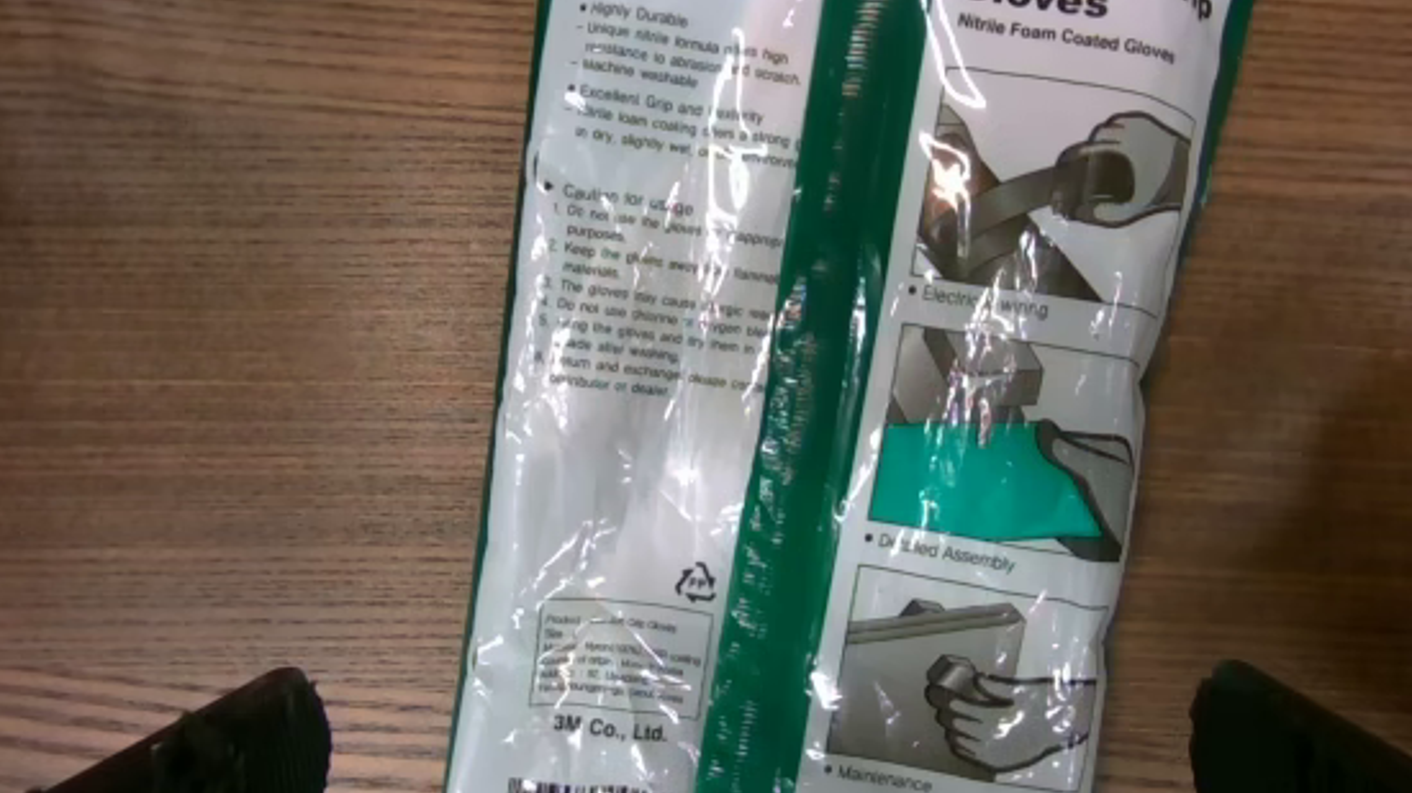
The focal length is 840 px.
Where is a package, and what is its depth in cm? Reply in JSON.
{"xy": [871, 150], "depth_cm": 15.5}
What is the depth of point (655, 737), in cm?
16.5
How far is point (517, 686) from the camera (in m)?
0.163
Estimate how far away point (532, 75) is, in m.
0.159
